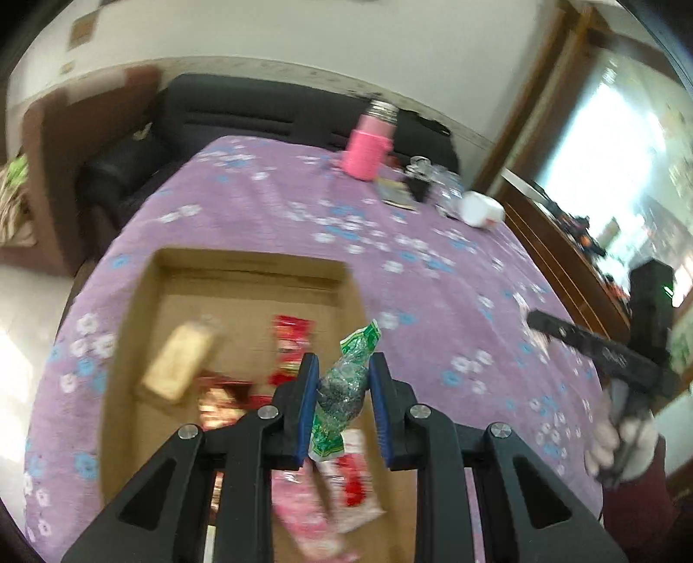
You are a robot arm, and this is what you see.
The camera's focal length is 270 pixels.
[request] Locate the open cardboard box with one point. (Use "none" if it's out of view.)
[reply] [130, 329]
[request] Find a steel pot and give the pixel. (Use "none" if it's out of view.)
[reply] none
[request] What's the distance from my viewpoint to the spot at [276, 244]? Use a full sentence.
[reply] The spot at [276, 244] has a depth from the camera of 12.6 inches.
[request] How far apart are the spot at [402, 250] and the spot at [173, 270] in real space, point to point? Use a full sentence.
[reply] The distance of the spot at [402, 250] from the spot at [173, 270] is about 12.6 inches.
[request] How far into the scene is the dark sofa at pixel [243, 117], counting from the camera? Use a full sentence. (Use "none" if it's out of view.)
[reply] From the lens, the dark sofa at pixel [243, 117] is about 44.1 inches away.
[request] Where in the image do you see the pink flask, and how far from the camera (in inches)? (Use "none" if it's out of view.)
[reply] [368, 147], 20.0 inches
